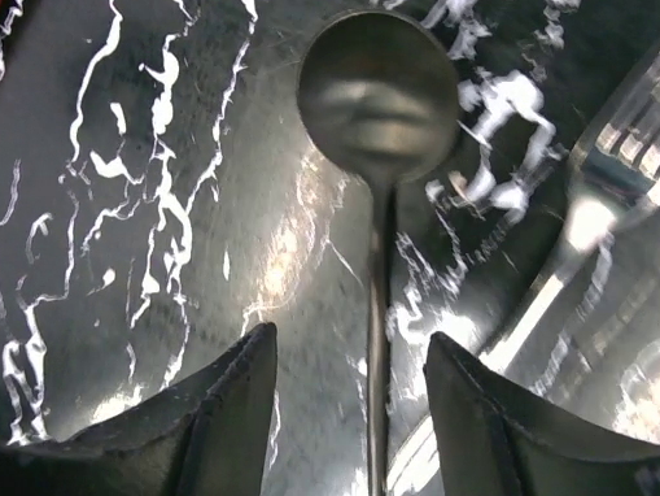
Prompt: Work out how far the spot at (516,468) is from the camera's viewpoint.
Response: 65 mm

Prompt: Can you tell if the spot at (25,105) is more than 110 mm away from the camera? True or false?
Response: True

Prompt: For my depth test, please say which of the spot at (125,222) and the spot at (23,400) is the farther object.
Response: The spot at (23,400)

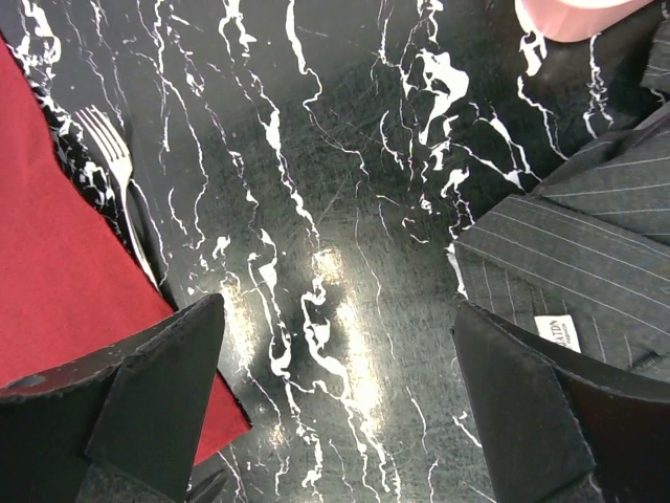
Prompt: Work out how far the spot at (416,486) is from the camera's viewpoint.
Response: 315 mm

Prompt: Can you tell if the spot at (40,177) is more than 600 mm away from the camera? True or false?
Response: False

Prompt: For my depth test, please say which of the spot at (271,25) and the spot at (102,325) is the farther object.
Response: The spot at (102,325)

